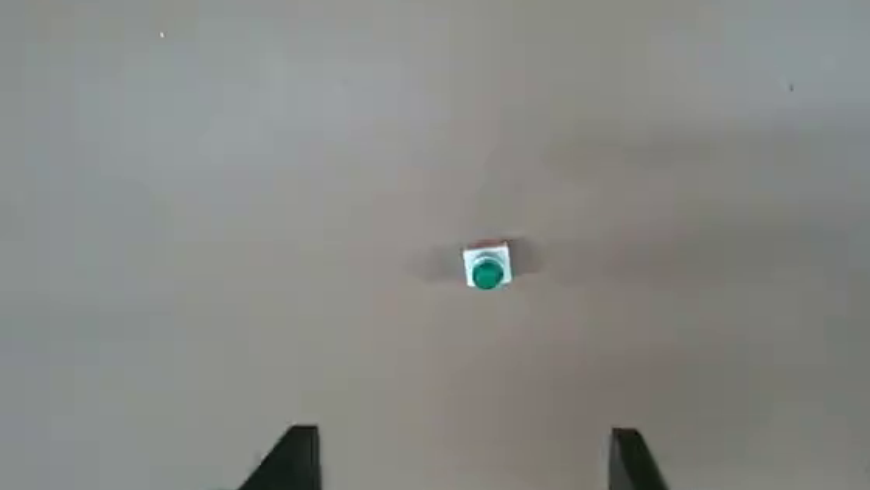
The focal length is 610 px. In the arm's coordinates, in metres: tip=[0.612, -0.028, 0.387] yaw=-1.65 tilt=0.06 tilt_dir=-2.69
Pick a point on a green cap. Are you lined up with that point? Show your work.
Green cap: pixel (485, 271)
Where the gripper would land: (484, 229)
Offset right in the image ≈ 0.002 m
Offset up in the image ≈ -0.023 m
Image right, in the arm's axes = (cos(yaw), sin(yaw)) = (cos(-1.65), sin(-1.65)) = (-0.079, -0.997)
Image up, in the arm's axes = (-sin(yaw), cos(yaw)) = (0.997, -0.079)
Move = offset right × image right + offset up × image up = 0.002 × (-0.079, -0.997) + (-0.023) × (0.997, -0.079) = (-0.023, 0.000) m
New position = tip + move = (0.612, -0.028) + (-0.023, 0.000) = (0.589, -0.028) m
Distance to move = √((-0.023)² + 0.000²) = 0.023 m
Lined up (within 0.02 m)? 0.023 ≥ 0.02, so no
